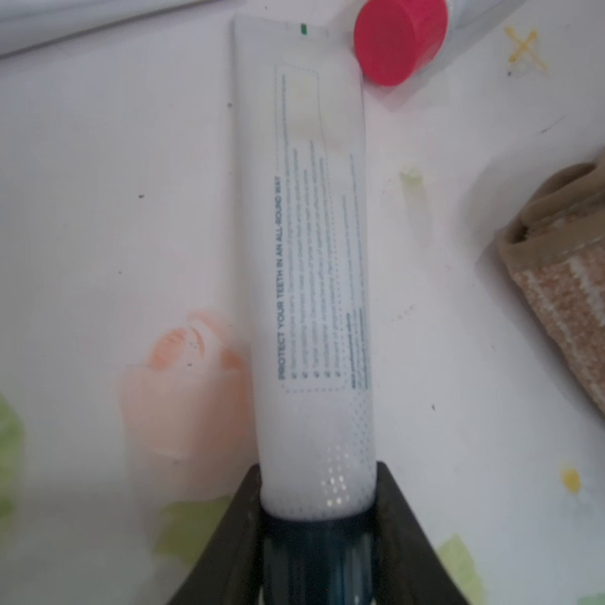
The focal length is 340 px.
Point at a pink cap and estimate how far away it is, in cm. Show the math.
Pixel: (400, 28)
Edges: (354, 42), (442, 42)
Apparent span = 442 - 354 = 88 px
True span ≈ 3.1 cm
Depth = focal length * true span / apparent span = 340 * 3.1 / 88 = 12.0 cm
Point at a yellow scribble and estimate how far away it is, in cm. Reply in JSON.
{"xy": [524, 45], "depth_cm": 14.8}
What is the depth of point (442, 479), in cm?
10.8
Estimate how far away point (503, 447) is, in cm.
11.5
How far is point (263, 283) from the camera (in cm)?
9.1
